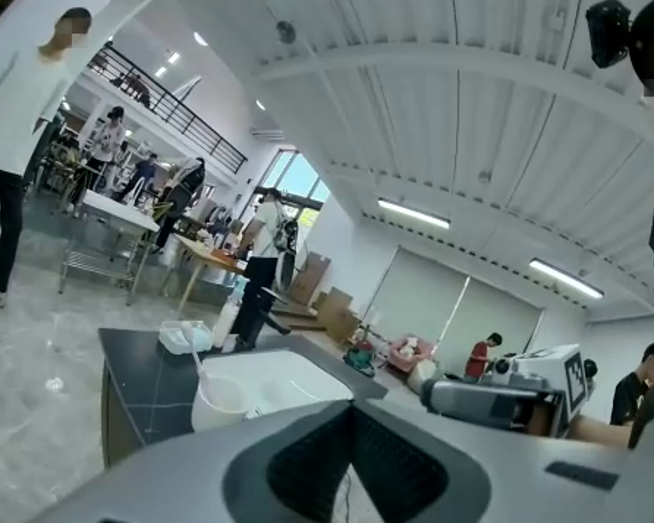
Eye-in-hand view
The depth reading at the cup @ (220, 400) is 0.3m.
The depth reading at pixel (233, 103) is 4.8m.
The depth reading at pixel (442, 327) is 3.5m.
